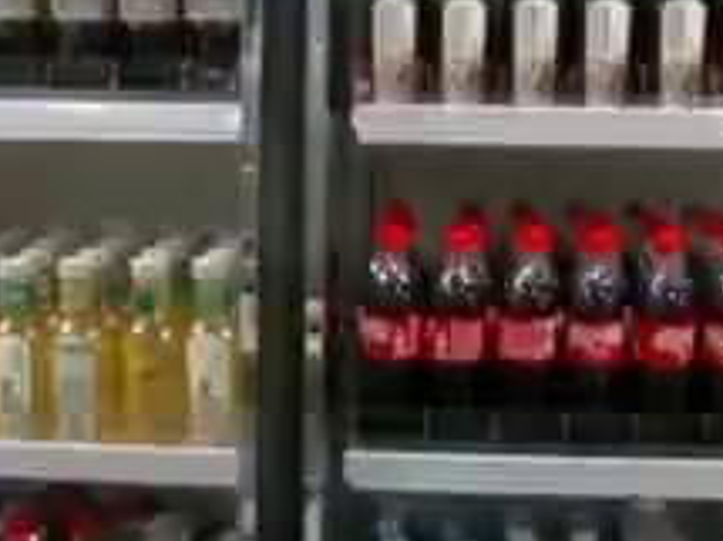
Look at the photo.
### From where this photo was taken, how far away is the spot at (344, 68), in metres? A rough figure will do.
Around 1.11 m.

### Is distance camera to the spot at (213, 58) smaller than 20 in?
No.

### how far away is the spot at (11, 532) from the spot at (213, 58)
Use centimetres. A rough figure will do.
Around 57 cm.

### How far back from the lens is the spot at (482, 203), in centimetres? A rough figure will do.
Around 142 cm.

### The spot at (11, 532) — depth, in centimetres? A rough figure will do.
Around 124 cm.

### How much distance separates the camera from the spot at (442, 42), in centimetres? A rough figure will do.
Around 118 cm.

